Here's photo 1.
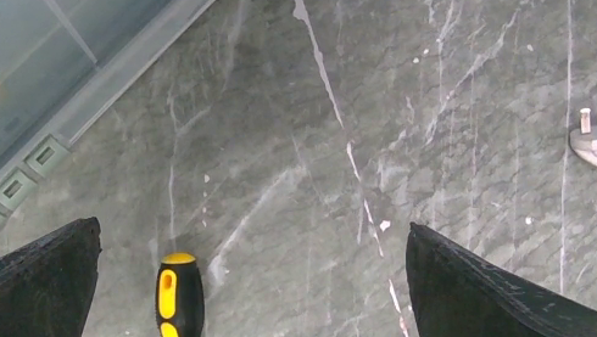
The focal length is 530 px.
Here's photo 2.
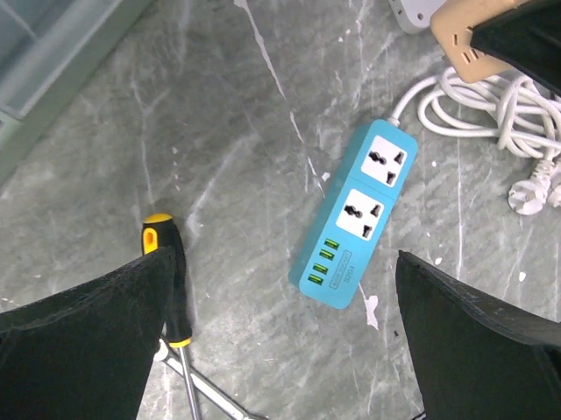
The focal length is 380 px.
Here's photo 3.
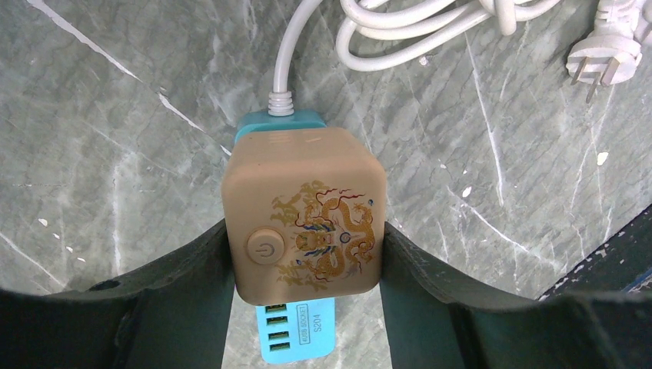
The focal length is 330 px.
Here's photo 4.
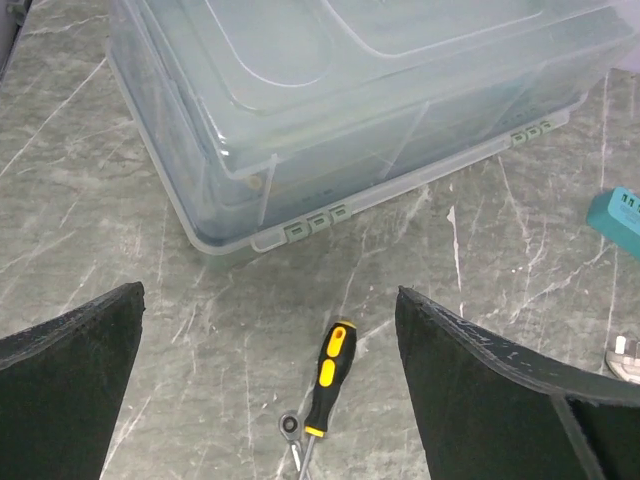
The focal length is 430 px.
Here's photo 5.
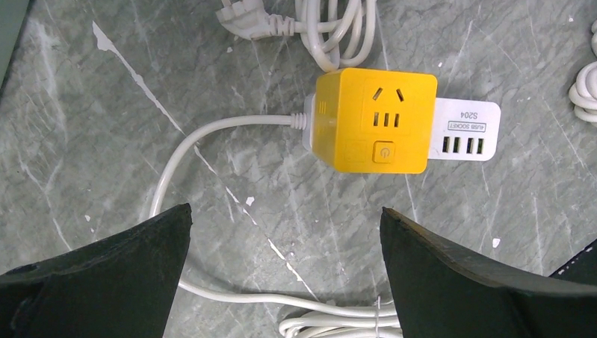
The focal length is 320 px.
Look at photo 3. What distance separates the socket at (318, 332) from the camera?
0.212 metres
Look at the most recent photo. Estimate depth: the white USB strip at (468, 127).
0.260 metres
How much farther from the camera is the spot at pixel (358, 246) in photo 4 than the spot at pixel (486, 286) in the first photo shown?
0.366 metres
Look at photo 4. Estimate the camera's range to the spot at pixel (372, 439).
0.399 metres
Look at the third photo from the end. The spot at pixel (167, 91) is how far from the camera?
0.175 metres
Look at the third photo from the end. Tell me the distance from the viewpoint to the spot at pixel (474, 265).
0.256 metres
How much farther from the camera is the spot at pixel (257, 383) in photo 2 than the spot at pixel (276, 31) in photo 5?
0.094 metres
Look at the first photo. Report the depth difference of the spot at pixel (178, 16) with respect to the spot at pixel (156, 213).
-0.098 metres
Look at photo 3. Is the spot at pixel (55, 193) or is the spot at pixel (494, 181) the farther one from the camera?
the spot at pixel (494, 181)
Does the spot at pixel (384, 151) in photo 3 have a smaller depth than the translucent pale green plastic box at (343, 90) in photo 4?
yes
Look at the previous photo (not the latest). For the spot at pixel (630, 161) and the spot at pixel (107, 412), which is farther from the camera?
the spot at pixel (630, 161)
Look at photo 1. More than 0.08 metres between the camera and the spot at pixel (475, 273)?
yes
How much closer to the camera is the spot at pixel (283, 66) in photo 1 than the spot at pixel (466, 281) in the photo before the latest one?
0.115 metres
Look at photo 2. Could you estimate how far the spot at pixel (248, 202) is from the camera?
0.320 metres
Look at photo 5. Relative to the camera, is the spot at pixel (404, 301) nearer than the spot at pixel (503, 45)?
yes
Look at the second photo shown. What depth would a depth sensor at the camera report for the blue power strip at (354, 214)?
0.309 metres
